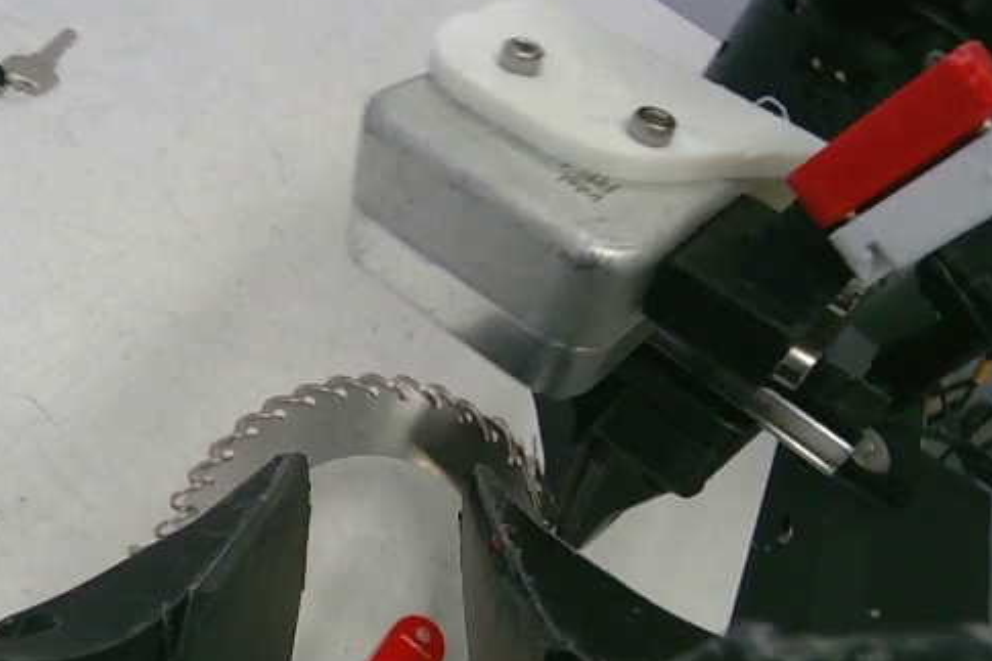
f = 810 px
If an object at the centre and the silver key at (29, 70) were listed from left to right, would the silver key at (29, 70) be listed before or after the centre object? before
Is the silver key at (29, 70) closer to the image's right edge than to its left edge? no
